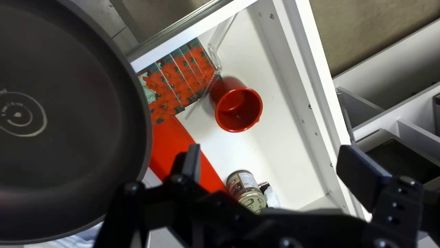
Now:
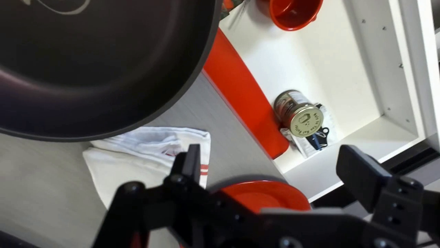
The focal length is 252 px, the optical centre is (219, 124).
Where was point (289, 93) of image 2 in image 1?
[239, 174]
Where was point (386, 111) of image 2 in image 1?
[329, 192]
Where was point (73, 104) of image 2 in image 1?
[20, 206]
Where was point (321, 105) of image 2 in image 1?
[268, 185]
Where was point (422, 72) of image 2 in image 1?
hidden
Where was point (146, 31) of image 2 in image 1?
[94, 151]
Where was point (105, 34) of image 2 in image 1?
[57, 152]
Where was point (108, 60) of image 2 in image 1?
[57, 171]
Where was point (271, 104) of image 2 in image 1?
[224, 180]
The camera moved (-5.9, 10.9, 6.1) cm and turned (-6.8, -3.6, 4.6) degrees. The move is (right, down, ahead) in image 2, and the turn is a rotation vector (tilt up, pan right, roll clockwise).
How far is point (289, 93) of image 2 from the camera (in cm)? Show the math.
In image 1: (239, 174)
Lens distortion: small
Corrected for the turn = (239, 174) rotated by (6.8, 3.6, -4.6) degrees = (257, 141)
Shift in y = 141 - 93 = 48 px
Pixels from centre = 141 - 124 = 17 px
Depth = (focal length × move down - pixels from centre × move ahead) / shift = (252 × 10.9 - 17 × 6.1) / 48 = (2746.8 - 103.7) / 48 = 2643.1 / 48 = 55.1 cm
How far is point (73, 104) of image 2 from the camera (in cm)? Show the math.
In image 1: (20, 206)
Lens distortion: small
Corrected for the turn = (20, 206) rotated by (6.8, 3.6, -4.6) degrees = (56, 185)
Shift in y = 185 - 104 = 81 px
Pixels from centre = 185 - 124 = 61 px
Depth = (focal length × move down - pixels from centre × move ahead) / shift = (252 × 10.9 - 61 × 6.1) / 81 = (2746.8 - 372.1) / 81 = 2374.7 / 81 = 29.3 cm
